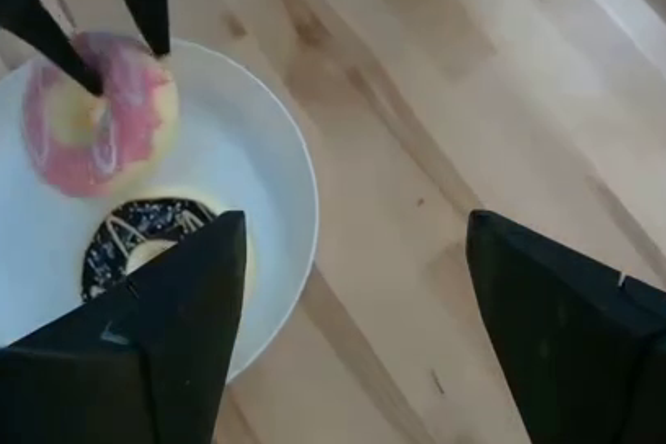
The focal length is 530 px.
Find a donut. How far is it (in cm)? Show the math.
Pixel: (98, 137)
Endpoints: (100, 33), (100, 195)
Size in the image = 195 - 33 = 162 px
True size ~ 7.5 cm
Depth = focal length * true size / size in the image = 530 * 7.5 / 162 = 24.5 cm
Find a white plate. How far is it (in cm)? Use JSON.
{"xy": [4, 232], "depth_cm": 26.9}
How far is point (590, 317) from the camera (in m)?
0.068
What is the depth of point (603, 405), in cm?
6.6
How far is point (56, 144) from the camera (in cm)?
24.8
